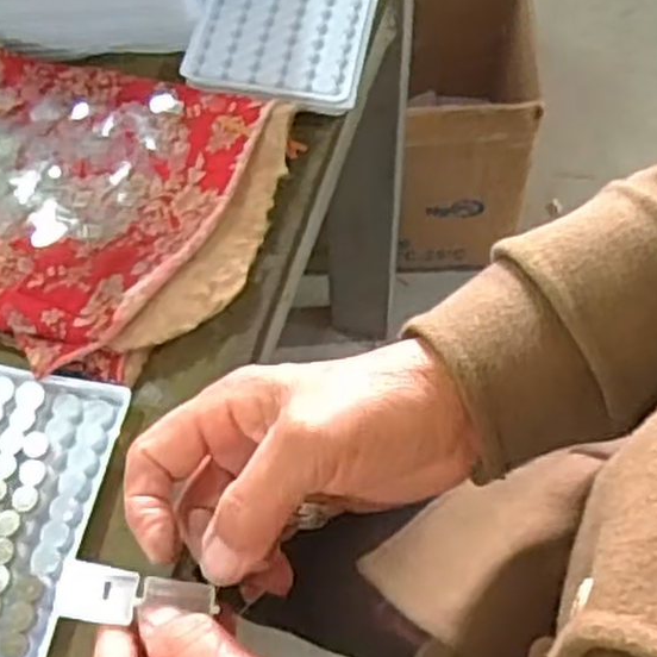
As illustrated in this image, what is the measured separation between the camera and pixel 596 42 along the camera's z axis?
141.3cm

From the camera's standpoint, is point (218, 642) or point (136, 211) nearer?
point (218, 642)

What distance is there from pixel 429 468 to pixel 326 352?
880 millimetres

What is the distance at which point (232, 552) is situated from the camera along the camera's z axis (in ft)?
0.954

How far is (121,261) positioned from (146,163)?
0.058 meters

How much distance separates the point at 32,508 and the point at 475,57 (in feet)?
3.440

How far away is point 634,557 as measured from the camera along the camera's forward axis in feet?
0.774

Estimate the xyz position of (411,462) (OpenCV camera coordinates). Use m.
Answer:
(0.028, 0.045, 0.300)

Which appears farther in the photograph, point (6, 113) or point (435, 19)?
point (435, 19)

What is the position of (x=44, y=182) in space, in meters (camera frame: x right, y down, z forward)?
(-0.146, -0.075, 0.440)

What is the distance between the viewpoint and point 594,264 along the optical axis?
1.009ft

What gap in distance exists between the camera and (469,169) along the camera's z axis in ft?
3.435

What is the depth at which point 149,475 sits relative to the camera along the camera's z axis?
0.311 meters

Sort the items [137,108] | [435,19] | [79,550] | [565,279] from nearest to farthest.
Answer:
[565,279], [79,550], [137,108], [435,19]

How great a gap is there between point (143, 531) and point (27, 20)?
322mm

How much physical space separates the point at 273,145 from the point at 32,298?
0.142 m

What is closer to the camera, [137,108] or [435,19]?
[137,108]

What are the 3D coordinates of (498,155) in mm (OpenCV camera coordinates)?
(197, -203, 1034)

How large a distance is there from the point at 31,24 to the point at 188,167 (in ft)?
0.447

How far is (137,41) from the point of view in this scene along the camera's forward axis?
497 millimetres

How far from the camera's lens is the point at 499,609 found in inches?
14.63

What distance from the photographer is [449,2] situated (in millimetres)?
1141

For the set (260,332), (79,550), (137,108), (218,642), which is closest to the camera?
(218,642)
